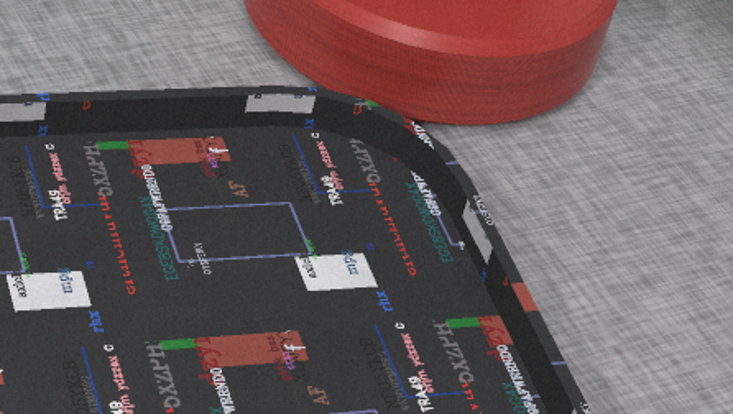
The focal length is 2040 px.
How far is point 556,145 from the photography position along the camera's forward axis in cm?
66.0

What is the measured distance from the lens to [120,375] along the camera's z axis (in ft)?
1.769

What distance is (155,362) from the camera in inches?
21.47

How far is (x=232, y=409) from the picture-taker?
1.766 feet

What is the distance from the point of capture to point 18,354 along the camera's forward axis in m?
0.537

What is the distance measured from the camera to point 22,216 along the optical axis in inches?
22.76
